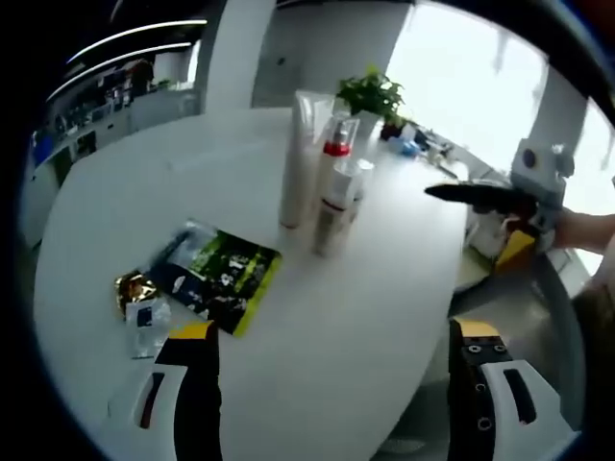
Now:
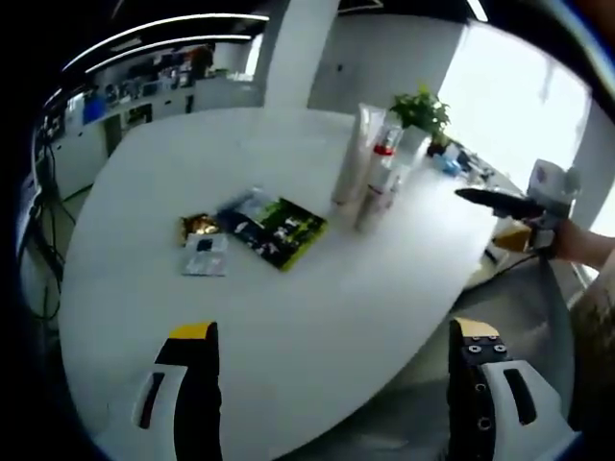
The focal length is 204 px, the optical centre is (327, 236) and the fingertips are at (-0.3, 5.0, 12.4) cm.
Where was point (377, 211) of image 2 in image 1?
[340, 230]
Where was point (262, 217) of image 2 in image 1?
[200, 263]
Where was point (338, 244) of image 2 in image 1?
[299, 280]
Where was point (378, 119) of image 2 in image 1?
[324, 109]
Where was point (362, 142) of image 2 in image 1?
[307, 141]
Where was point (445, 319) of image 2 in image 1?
[443, 331]
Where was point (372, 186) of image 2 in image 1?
[329, 202]
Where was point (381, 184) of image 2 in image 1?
[342, 197]
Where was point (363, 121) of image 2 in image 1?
[305, 113]
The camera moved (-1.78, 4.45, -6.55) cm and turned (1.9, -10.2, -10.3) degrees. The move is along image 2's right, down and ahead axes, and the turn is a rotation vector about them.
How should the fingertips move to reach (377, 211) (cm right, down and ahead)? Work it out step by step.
Same point in image 1: (340, 230)
Lens distortion: small
Without the rotation = (340, 230) rotated by (-1.9, 10.2, 10.3) degrees = (377, 242)
Parallax in y = 242 - 211 = 31 px
Pixels from centre = 242 - 236 = 6 px
Depth = (focal length * move down - pixels from centre * move ahead) / parallax = (204 * 4.45 - 6 * (-6.55)) / 31 = (907.8 - (-39.3)) / 31 = 947.1 / 31 = 30.6 cm
Right of the camera = (x - centre x) * depth / focal length = (377 - 327) * 30.6 / 204 = 7.5 cm
Down from the camera = (y - centre y) * depth / focal length = (211 - 236) * 30.6 / 204 = -3.8 cm
Offset = (right, down, depth) - fingertips = (7.5, -3.8, 30.6) - (-0.3, 5.0, 12.4) = (7.8, -8.8, 18.2) cm
Would the fingertips close on that exact spot? no
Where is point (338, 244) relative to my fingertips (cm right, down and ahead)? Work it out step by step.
Same point in image 1: (299, 280)
Lens distortion: small
Without the rotation = (299, 280) rotated by (-1.9, 10.2, 10.3) degrees = (327, 284)
Parallax in y = 284 - 244 = 40 px
Pixels from centre = 284 - 236 = 48 px
Depth = (focal length * move down - pixels from centre * move ahead) / parallax = (204 * 4.45 - 48 * (-6.55)) / 40 = (907.8 - (-314.4)) / 40 = 1222.2 / 40 = 30.6 cm
Right of the camera = (x - centre x) * depth / focal length = (338 - 327) * 30.6 / 204 = 1.7 cm
Down from the camera = (y - centre y) * depth / focal length = (244 - 236) * 30.6 / 204 = 1.2 cm
Offset = (right, down, depth) - fingertips = (1.7, 1.2, 30.6) - (-0.3, 5.0, 12.4) = (2.0, -3.8, 18.2) cm
Would the fingertips close on that exact spot? no
